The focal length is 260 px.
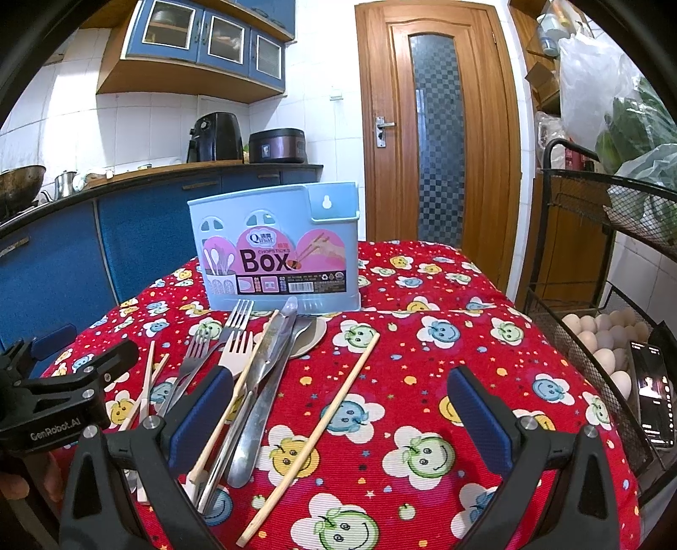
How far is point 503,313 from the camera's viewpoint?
0.789 ft

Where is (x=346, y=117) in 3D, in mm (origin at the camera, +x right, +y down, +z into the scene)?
(42, -1017, 1246)

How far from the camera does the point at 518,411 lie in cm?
12.6

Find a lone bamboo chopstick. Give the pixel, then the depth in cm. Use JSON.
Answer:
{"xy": [320, 427], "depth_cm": 14.0}

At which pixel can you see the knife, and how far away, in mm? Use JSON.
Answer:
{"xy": [255, 429], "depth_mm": 139}

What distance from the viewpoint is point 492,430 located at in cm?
6.5

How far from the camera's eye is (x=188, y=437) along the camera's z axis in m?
0.064

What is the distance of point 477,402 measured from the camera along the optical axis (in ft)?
0.256

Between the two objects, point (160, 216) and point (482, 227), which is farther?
point (482, 227)

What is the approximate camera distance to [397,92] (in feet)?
3.489

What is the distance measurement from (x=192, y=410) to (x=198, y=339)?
177 millimetres

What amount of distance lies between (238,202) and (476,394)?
0.254 metres

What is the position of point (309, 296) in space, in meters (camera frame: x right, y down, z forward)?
(-0.033, 0.003, 0.279)

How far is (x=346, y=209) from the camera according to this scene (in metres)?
0.294

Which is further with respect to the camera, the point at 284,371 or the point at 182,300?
the point at 182,300

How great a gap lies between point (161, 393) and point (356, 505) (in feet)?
0.560

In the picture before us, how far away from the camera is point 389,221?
1.410 metres

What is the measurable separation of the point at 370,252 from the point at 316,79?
144.1 cm

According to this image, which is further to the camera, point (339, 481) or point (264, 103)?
point (264, 103)
